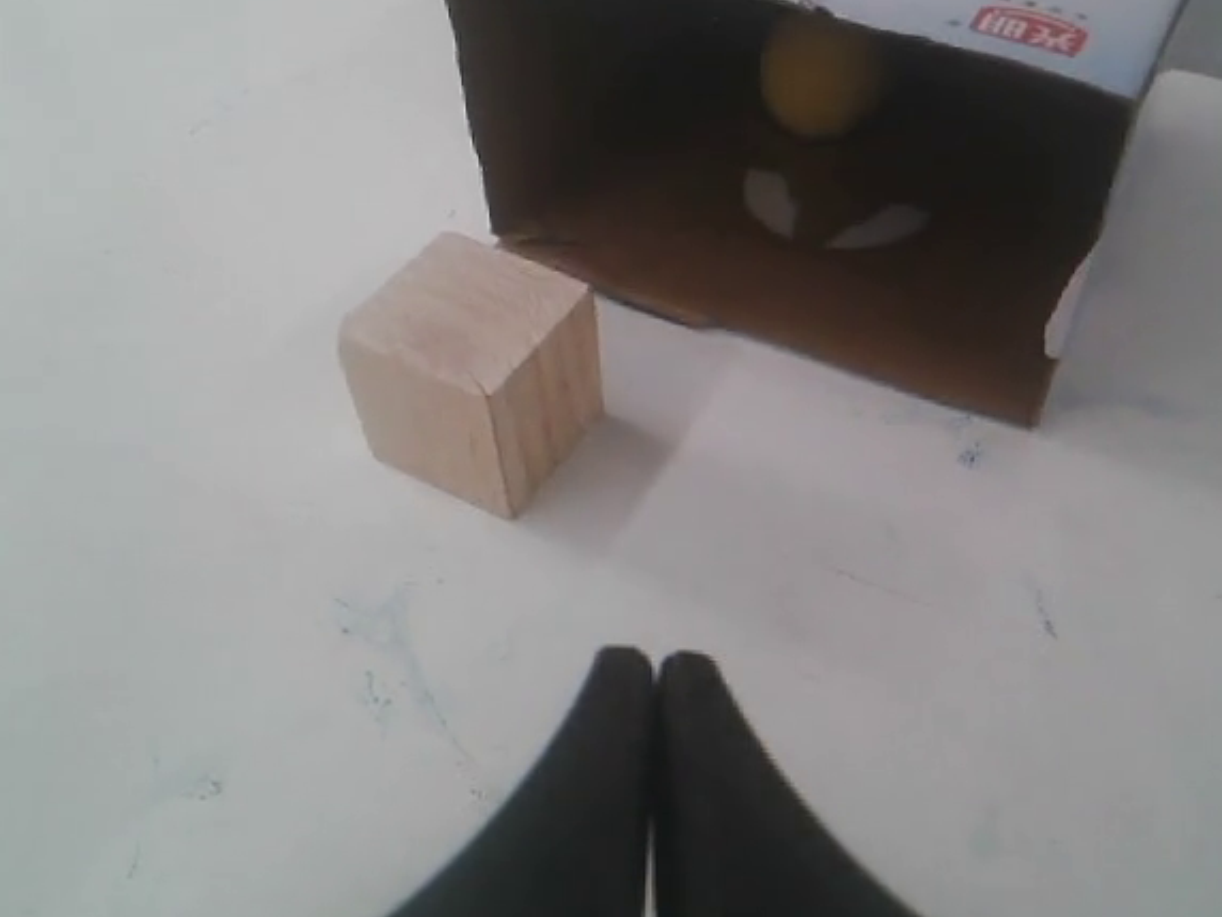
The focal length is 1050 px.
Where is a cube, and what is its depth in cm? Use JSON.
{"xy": [471, 358], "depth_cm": 32.5}
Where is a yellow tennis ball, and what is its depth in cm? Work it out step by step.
Location: (821, 63)
Opposite edges: (761, 75), (885, 75)
Apparent size = 885 - 761 = 124 px
True size ≈ 5.9 cm
Depth = focal length * true size / apparent size = 1050 * 5.9 / 124 = 50.0 cm
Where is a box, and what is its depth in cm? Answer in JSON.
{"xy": [627, 133], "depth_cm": 50.4}
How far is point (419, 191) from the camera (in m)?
0.491
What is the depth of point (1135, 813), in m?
0.290
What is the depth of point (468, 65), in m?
0.394
